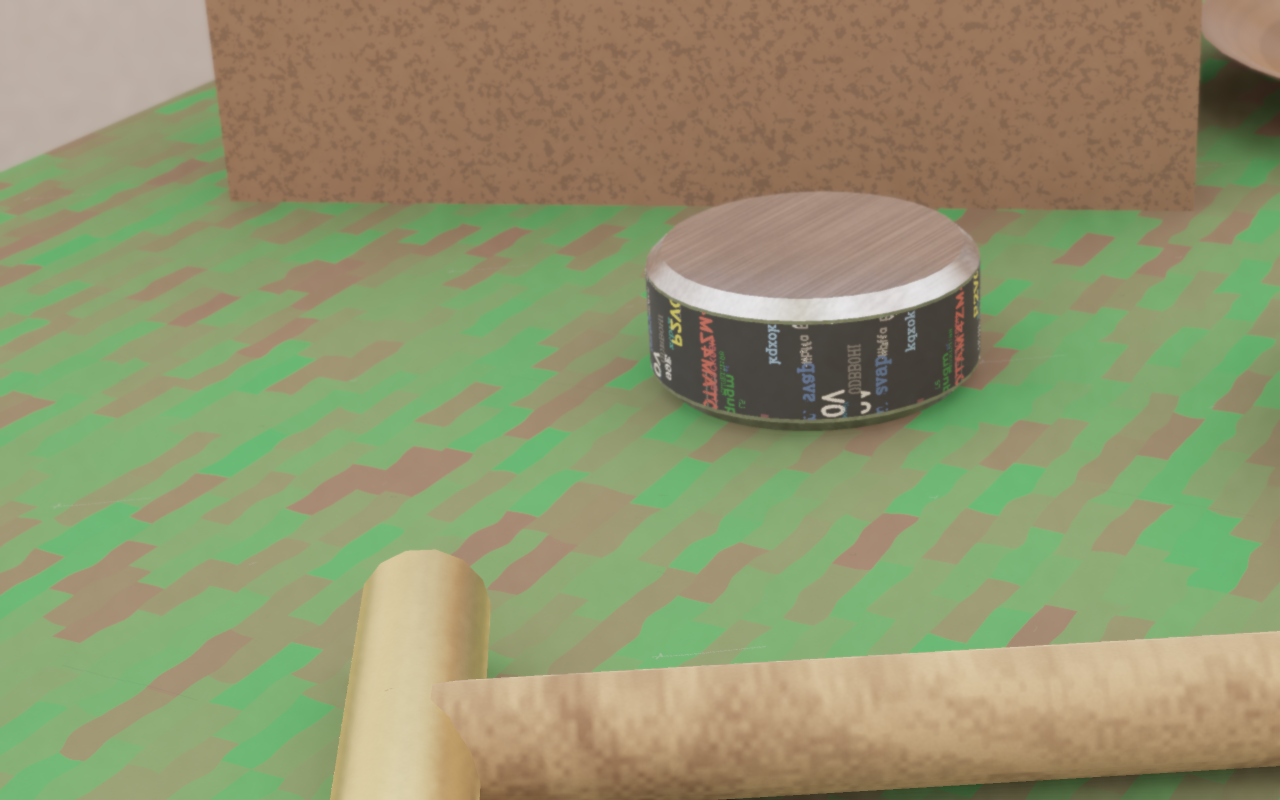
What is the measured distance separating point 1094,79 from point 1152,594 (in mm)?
241

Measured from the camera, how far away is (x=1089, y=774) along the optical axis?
0.46m

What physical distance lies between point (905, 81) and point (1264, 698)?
1.065 feet

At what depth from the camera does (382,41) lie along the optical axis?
759mm

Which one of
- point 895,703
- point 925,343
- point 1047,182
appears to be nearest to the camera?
point 895,703

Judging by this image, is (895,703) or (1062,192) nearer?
(895,703)

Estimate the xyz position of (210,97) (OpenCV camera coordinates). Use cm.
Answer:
(-15.5, -10.9, 89.7)

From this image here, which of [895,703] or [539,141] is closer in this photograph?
[895,703]

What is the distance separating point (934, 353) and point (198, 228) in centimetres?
26.7

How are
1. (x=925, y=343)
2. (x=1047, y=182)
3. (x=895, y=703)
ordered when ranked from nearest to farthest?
(x=895, y=703)
(x=925, y=343)
(x=1047, y=182)

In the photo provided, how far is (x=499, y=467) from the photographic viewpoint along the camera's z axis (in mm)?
601

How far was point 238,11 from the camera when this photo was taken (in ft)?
2.50

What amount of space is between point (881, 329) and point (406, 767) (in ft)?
0.69

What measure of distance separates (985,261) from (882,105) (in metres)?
0.06

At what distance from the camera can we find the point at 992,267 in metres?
0.70

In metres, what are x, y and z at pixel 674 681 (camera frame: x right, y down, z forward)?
(0.006, 0.052, 0.454)

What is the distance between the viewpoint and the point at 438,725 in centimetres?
44.6

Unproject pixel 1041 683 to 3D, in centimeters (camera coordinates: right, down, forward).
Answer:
(7.3, 5.1, 45.1)

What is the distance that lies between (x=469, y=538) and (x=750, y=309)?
0.296ft

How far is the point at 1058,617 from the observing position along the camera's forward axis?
0.52 metres

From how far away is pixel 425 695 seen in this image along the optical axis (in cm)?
45.4

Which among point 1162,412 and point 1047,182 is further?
point 1047,182

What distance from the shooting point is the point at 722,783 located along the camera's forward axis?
1.482 feet
